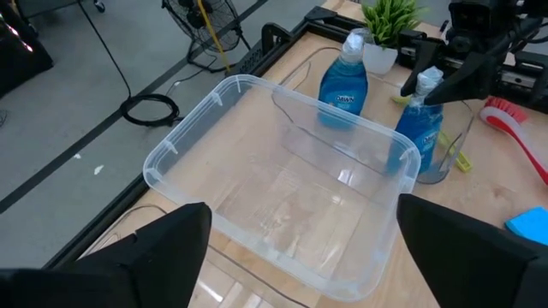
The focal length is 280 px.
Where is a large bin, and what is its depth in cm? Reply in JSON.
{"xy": [282, 197], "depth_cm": 42.7}
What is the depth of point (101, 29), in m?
2.26
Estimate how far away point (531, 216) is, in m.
0.38
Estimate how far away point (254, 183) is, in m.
0.44
